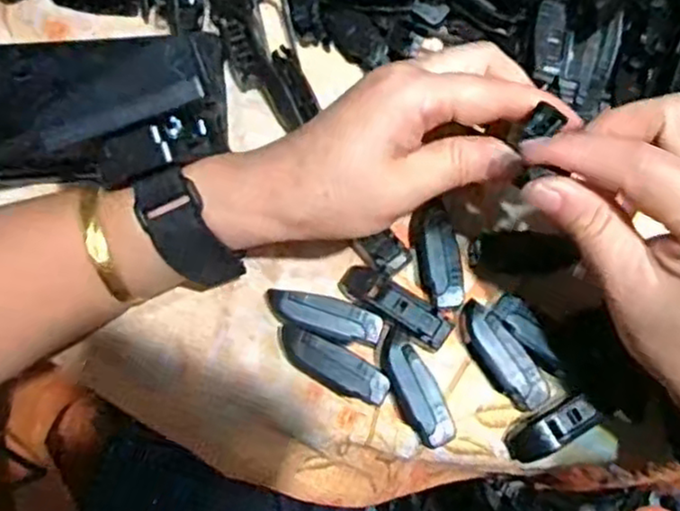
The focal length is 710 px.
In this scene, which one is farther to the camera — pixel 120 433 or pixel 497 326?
pixel 120 433

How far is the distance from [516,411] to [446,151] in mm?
132

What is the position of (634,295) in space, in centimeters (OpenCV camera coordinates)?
(10.0, 1.4, 24.1)

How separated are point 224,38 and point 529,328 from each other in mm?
217

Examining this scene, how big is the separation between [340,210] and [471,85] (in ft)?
0.226

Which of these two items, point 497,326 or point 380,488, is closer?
point 497,326

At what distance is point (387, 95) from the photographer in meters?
0.265

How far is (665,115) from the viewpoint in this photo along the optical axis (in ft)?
0.804

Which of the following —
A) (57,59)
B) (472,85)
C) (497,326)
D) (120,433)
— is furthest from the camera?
(120,433)

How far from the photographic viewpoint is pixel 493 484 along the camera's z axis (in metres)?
1.047

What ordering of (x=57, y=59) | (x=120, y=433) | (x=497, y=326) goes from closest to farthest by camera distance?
(x=497, y=326), (x=57, y=59), (x=120, y=433)

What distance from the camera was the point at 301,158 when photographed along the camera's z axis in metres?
0.275

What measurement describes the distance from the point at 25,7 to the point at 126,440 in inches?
10.55

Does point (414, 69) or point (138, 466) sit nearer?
point (414, 69)

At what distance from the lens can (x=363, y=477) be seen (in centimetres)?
36.9

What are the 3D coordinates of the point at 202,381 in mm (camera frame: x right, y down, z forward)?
(-64, 59, 333)

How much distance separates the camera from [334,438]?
0.328m

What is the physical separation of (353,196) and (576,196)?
0.081m

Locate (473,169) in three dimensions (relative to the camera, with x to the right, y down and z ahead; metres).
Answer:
(0.053, -0.034, 0.283)

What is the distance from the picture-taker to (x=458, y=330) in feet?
1.101

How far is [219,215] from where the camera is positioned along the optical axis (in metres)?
0.280

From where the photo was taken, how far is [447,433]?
0.315 m
